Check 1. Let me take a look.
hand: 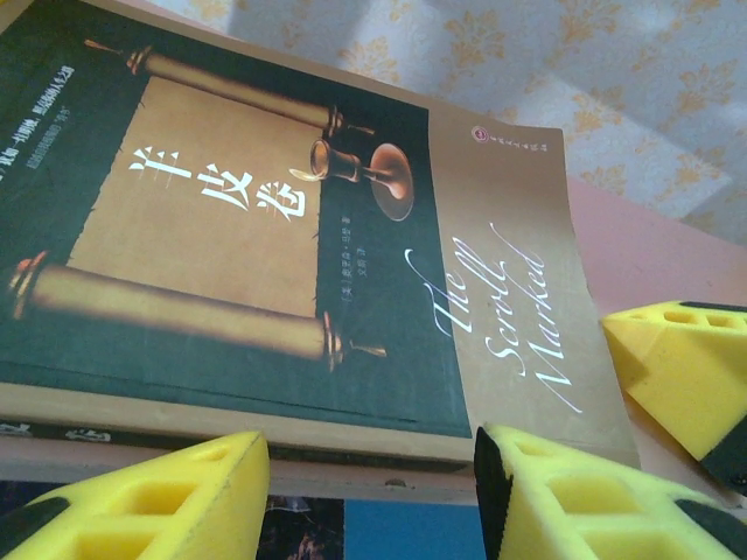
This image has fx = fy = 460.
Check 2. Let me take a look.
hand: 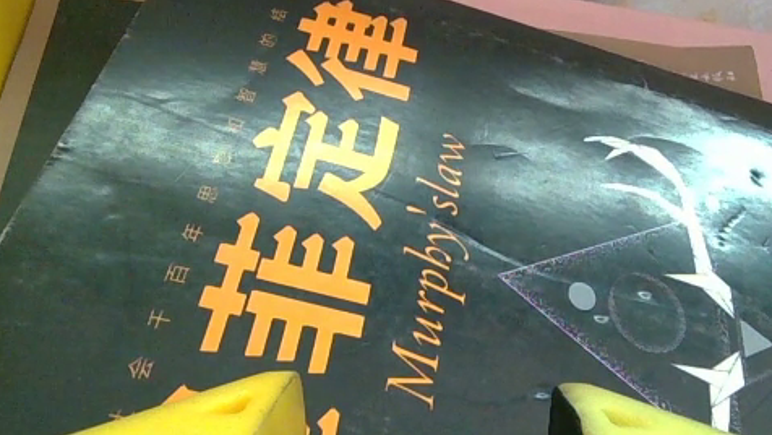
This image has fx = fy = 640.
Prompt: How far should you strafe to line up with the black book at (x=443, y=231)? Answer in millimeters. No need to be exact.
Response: 3 millimetres right

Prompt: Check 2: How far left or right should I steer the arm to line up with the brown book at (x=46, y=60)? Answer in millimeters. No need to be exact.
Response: 87 millimetres left

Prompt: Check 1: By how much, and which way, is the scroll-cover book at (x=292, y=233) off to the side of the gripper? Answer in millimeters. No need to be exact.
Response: 24 millimetres left

